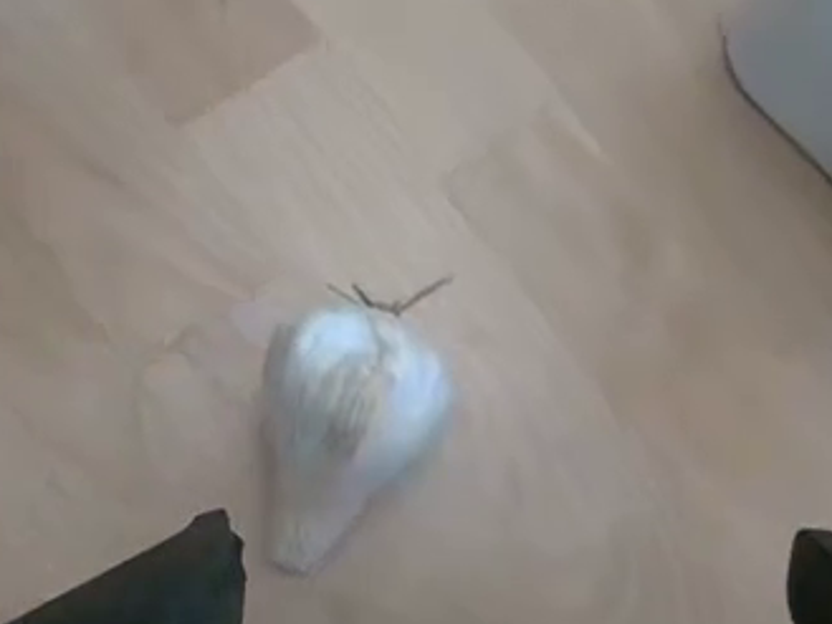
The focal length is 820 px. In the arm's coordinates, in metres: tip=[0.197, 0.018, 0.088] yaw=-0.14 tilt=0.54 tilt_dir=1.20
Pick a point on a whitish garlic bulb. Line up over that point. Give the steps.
Whitish garlic bulb: at (355, 375)
Spot straight below the gripper: (439, 553)
Gap right in the image ≈ -0.023 m
Gap up in the image ≈ 0.037 m
Image right, in the arm's axes = (cos(yaw), sin(yaw)) = (cos(-0.14), sin(-0.14)) = (0.990, -0.140)
Image up, in the arm's axes = (-sin(yaw), cos(yaw)) = (0.140, 0.990)
Move = gap right * image right + gap up * image up = -0.023 * (0.990, -0.140) + 0.037 * (0.140, 0.990) = (-0.018, 0.040) m
Goal = tip + move = (0.197, 0.018) + (-0.018, 0.040) = (0.179, 0.058) m
Length of the move = sqrt((-0.018)^2 + 0.040^2) = 0.044 m
Already lined up (within 0.02 m)? 0.044 >= 0.02, so no
